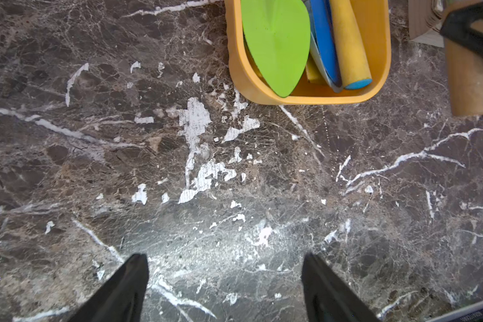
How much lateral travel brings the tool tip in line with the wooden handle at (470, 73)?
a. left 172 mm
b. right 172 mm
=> b
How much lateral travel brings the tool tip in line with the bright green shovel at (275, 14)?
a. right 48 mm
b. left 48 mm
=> a
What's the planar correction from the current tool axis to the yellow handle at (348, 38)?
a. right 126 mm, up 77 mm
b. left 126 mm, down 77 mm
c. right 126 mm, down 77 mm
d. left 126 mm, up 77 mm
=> a
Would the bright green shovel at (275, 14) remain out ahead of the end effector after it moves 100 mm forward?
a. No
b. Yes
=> b
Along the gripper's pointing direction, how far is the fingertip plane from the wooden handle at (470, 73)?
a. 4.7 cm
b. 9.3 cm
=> b
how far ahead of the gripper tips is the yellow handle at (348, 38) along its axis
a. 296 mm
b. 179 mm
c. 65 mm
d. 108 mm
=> b
